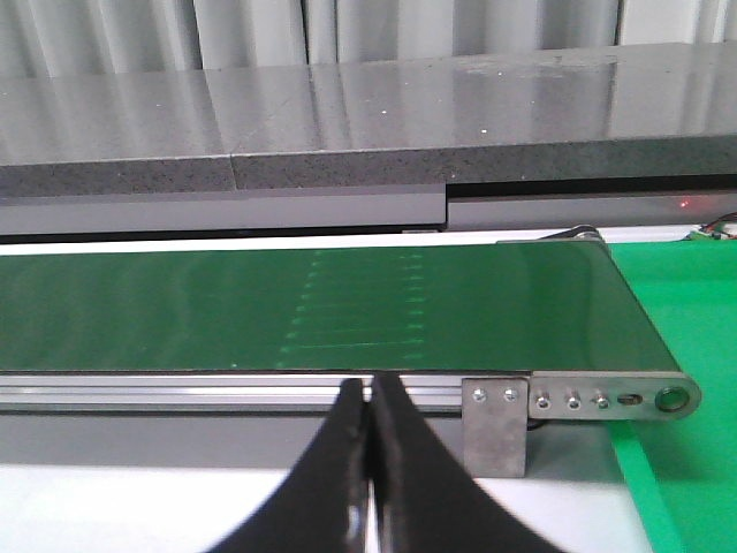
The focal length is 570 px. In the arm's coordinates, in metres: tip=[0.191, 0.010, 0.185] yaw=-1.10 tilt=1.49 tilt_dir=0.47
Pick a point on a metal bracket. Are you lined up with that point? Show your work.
Metal bracket: pixel (495, 402)
Spot straight below the gripper: below the picture
Error right in the picture ≈ 0.059 m
Error up in the picture ≈ 0.146 m
Picture right, in the arm's axes = (cos(yaw), sin(yaw)) = (cos(-1.10), sin(-1.10)) = (0.454, -0.891)
Picture up, in the arm's axes = (-sin(yaw), cos(yaw)) = (0.891, 0.454)
Move = error right · picture right + error up · picture up = 0.059 · (0.454, -0.891) + 0.146 · (0.891, 0.454) = (0.157, 0.014) m
New position = tip + move = (0.191, 0.010) + (0.157, 0.014) = (0.348, 0.024) m
Distance to move = √(0.157² + 0.014²) = 0.158 m
Lined up (within 0.02 m)? 0.158 ≥ 0.02, so no
